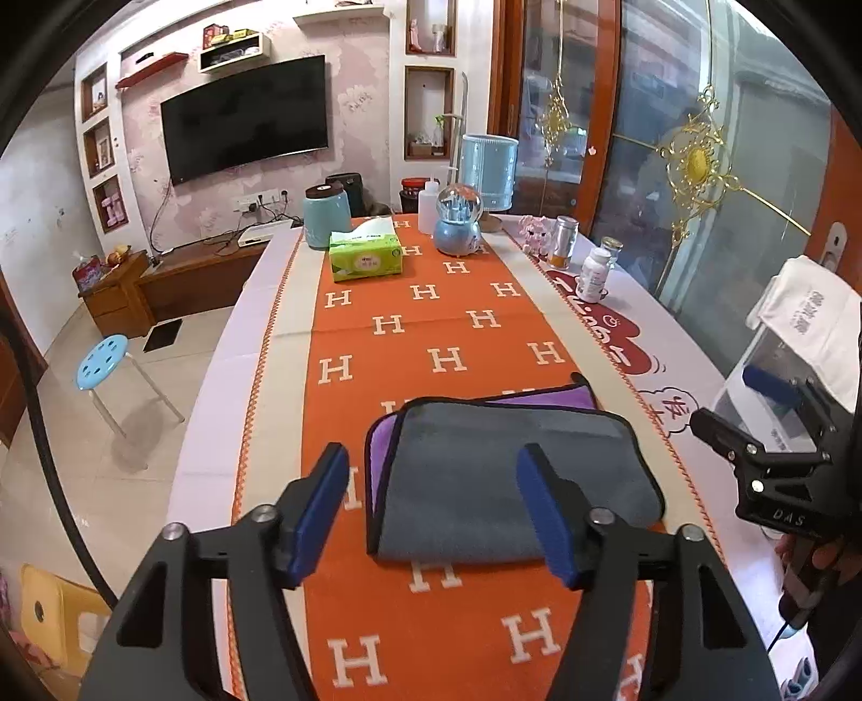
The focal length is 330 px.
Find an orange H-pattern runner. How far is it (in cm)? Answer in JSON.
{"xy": [425, 323], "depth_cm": 51.1}
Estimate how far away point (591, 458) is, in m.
0.325
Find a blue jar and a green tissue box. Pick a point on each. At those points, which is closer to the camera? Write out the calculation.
Blue jar: at (327, 212), depth ≈ 64.3 cm
Green tissue box: at (366, 255), depth ≈ 57.3 cm
Comparison: 57.3 < 64.3
Closer to the camera: green tissue box
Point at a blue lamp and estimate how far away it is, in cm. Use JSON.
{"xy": [487, 172], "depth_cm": 67.8}
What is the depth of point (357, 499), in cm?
30.4
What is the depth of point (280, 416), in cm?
37.2
